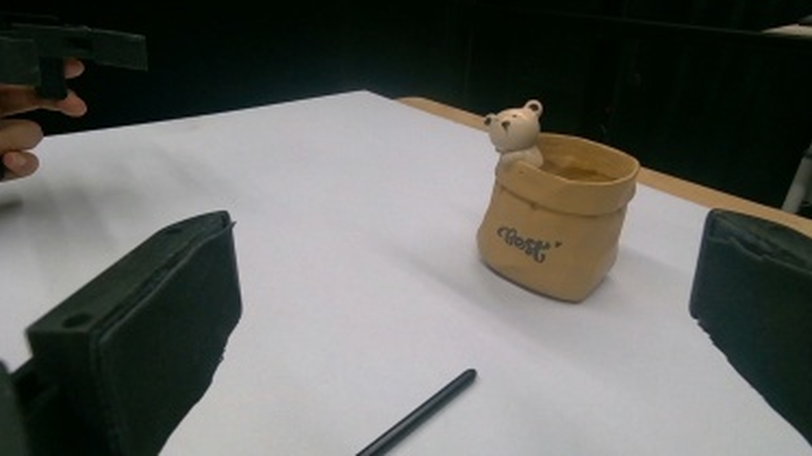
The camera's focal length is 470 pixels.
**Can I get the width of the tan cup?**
7.3 cm.

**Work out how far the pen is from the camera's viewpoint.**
20.0 cm.

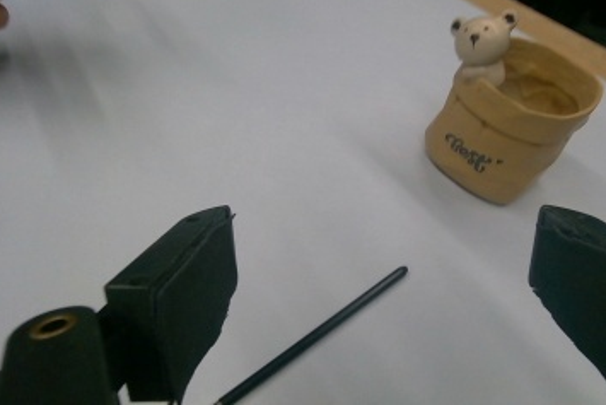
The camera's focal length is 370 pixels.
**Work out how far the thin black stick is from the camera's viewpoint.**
19.7 cm.

